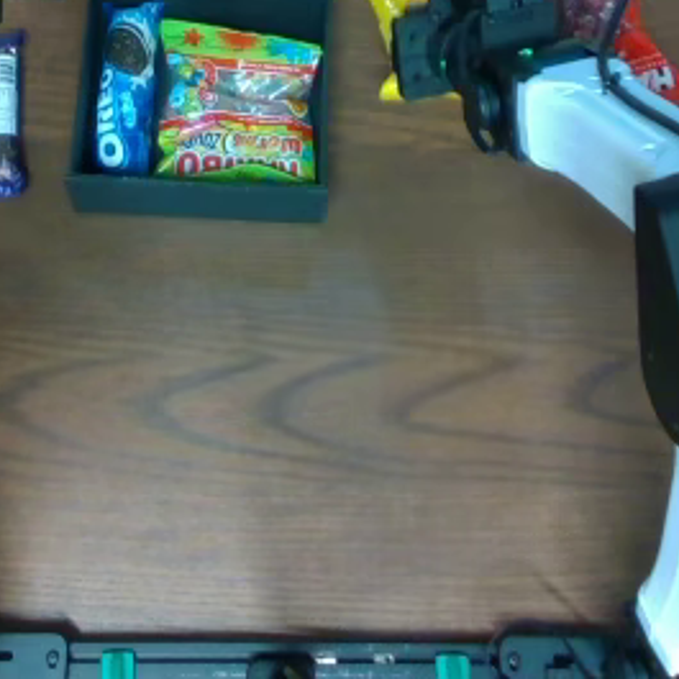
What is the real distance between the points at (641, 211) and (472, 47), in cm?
29.7
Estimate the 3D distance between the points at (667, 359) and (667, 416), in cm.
3.2
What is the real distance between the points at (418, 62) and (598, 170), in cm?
27.8
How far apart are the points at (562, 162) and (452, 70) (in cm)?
17.9
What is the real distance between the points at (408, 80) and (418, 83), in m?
0.008
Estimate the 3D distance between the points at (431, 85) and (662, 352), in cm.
38.8
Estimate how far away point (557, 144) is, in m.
0.672
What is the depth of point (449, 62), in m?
0.837
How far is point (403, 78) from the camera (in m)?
0.885
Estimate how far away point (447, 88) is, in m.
0.893
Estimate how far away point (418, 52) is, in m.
0.881
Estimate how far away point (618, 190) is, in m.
0.607
